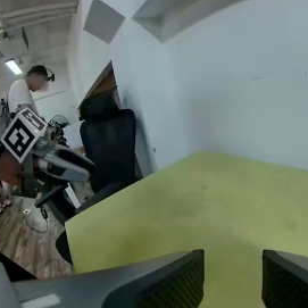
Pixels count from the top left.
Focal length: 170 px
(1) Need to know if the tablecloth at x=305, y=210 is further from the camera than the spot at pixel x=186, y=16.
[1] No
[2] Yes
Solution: 1
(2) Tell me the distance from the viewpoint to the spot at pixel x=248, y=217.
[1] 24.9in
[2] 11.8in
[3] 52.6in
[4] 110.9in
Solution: 2
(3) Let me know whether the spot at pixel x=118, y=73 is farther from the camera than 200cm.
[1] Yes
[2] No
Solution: 2
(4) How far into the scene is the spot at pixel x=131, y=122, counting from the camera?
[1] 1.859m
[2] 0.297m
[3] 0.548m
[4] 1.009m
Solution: 4
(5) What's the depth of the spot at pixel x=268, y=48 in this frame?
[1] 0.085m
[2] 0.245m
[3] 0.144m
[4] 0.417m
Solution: 4
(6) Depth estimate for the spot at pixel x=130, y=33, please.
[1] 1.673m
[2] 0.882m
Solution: 2
